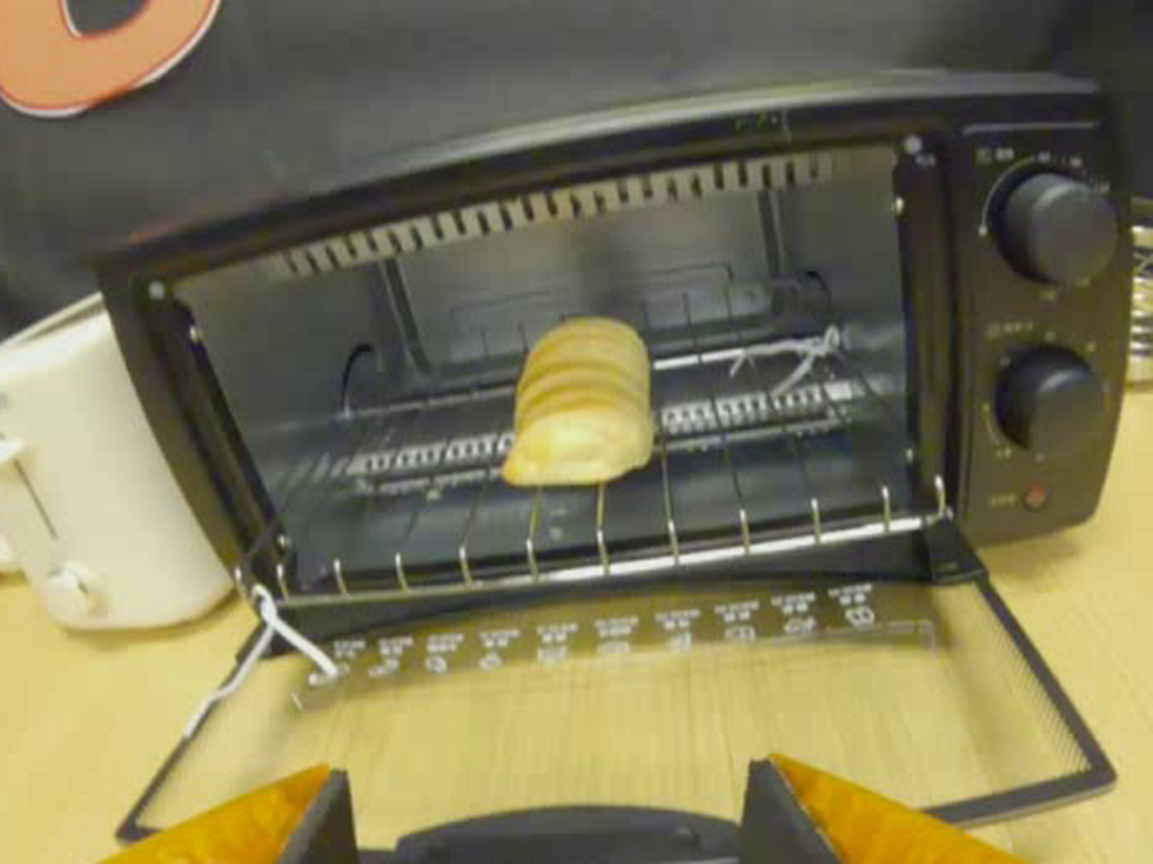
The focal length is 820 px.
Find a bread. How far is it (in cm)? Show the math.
Pixel: (581, 443)
Opposite edges: (516, 401), (649, 401)
Apparent size = 649 - 516 = 133 px
Actual size: about 4.4 cm
Depth = focal length * actual size / apparent size = 820 * 4.4 / 133 = 27.1 cm
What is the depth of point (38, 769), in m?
0.281
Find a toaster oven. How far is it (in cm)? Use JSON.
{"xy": [536, 649], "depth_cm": 29.3}
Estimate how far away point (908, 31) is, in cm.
51.3
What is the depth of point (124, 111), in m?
0.595
